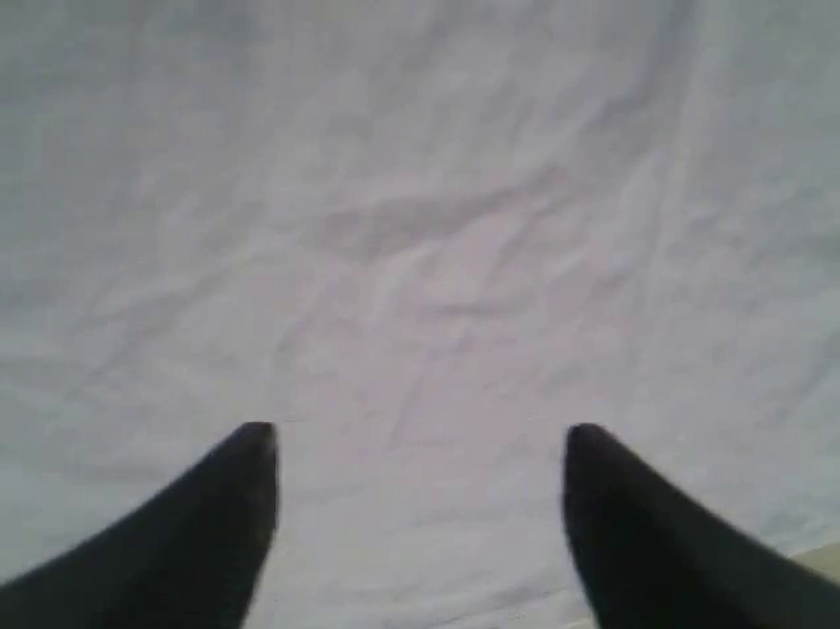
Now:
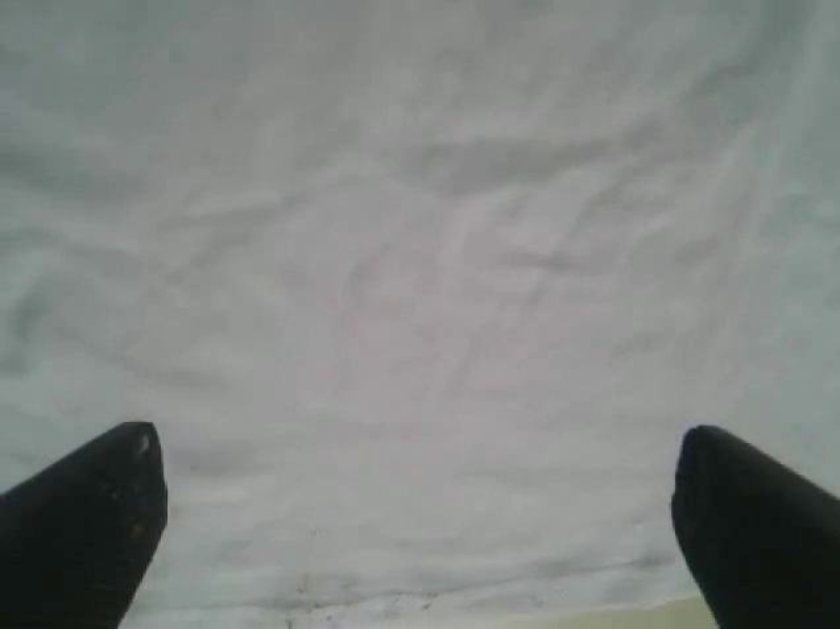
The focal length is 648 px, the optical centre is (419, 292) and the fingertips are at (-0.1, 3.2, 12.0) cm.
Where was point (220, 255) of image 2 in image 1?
[138, 346]
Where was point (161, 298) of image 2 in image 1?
[83, 398]
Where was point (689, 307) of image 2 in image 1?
[608, 334]
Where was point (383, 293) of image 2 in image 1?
[311, 361]
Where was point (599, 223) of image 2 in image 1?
[516, 266]
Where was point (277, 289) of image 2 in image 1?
[201, 372]
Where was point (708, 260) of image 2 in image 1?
[623, 287]
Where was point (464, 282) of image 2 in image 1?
[390, 340]
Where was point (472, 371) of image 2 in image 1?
[411, 422]
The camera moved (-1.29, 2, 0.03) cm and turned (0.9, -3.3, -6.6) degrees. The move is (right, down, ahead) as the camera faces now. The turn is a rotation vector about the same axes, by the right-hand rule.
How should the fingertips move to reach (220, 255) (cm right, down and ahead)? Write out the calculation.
In image 1: (138, 346)
Lens distortion: small
With the camera's turn undone = (138, 346) rotated by (-0.9, 3.3, 6.6) degrees = (176, 325)
Parallax in y = 325 - 255 = 70 px
Pixels from centre = 325 - 292 = 33 px
Depth = (focal length · move down - pixels from centre · move ahead) / parallax = (648 · 2 - 33 · 0.03) / 70 = (1296 - 0.99) / 70 = 1295.01 / 70 = 18.5 cm
Right of the camera = (x - centre x) · depth / focal length = (220 - 419) · 18.5 / 648 = -5.7 cm
Down from the camera = (y - centre y) · depth / focal length = (255 - 292) · 18.5 / 648 = -1.1 cm
Offset = (right, down, depth) - fingertips = (-5.7, -1.1, 18.5) - (-0.1, 3.2, 12.0) = (-5.6, -4.3, 6.5) cm
Would closing now pinch that exact spot? no
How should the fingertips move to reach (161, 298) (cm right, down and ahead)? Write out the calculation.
In image 1: (83, 398)
Lens distortion: small
With the camera's turn undone = (83, 398) rotated by (-0.9, 3.3, 6.6) degrees = (118, 369)
Parallax in y = 369 - 298 = 71 px
Pixels from centre = 369 - 292 = 77 px
Depth = (focal length · move down - pixels from centre · move ahead) / parallax = (648 · 2 - 77 · 0.03) / 71 = (1296 - 2.31) / 71 = 1293.69 / 71 = 18.2 cm
Right of the camera = (x - centre x) · depth / focal length = (161 - 419) · 18.2 / 648 = -7.2 cm
Down from the camera = (y - centre y) · depth / focal length = (298 - 292) · 18.2 / 648 = 0.2 cm
Offset = (right, down, depth) - fingertips = (-7.2, 0.2, 18.2) - (-0.1, 3.2, 12.0) = (-7.1, -3.0, 6.2) cm
Would closing now pinch that exact spot? no
